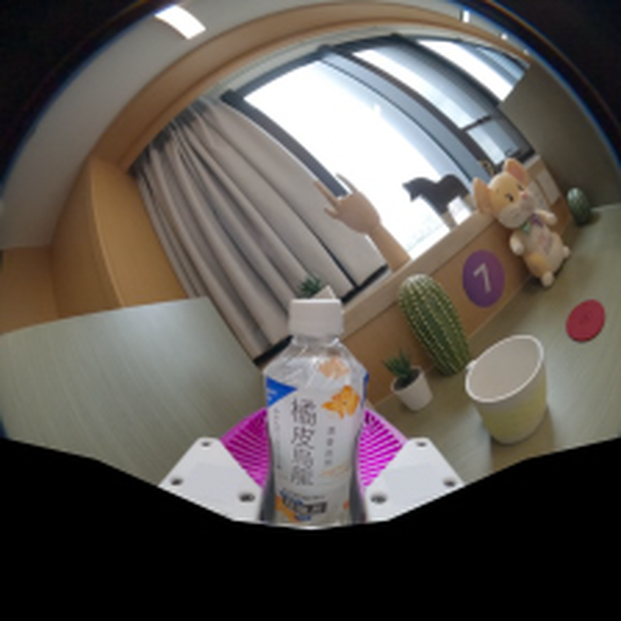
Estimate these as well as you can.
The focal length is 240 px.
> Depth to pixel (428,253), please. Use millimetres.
415 mm
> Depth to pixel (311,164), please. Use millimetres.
917 mm
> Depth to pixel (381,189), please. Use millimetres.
969 mm
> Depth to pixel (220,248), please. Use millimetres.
718 mm
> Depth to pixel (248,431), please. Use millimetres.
107 mm
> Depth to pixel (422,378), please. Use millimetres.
350 mm
